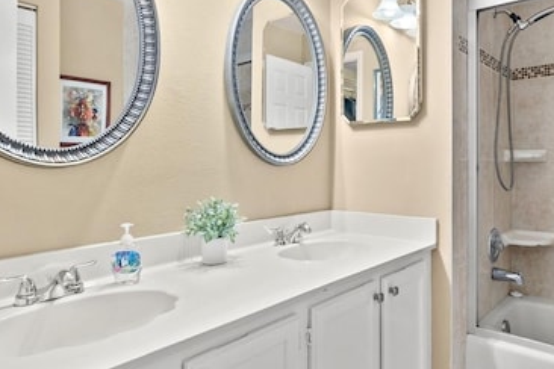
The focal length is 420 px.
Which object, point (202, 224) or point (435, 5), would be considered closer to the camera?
point (202, 224)

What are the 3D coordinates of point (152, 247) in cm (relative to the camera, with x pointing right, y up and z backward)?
(-43, -21, -155)

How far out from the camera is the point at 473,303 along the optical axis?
201 cm

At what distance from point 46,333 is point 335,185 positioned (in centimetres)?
148

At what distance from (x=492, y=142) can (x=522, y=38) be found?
0.77 m

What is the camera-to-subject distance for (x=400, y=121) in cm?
200

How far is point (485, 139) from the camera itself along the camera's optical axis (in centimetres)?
211

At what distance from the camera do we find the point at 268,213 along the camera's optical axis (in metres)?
1.98

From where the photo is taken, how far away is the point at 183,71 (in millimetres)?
1628

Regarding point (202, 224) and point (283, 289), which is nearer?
point (283, 289)

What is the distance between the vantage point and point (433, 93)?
189 cm

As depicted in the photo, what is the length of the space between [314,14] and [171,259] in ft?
4.66

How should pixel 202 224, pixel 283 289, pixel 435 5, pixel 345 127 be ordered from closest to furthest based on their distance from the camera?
pixel 283 289
pixel 202 224
pixel 435 5
pixel 345 127

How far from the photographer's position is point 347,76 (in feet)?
7.17

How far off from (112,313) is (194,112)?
0.77m

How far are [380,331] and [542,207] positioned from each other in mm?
1565

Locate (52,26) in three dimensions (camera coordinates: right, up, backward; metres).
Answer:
(-0.67, 0.48, -1.32)

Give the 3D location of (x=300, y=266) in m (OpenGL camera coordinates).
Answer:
(0.09, -0.29, -1.52)

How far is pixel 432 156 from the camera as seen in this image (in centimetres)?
190

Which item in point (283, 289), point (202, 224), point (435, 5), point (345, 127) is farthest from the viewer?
point (345, 127)

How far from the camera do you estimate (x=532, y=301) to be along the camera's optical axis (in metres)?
2.35

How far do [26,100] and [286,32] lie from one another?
1181 mm

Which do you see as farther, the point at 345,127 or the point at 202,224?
the point at 345,127
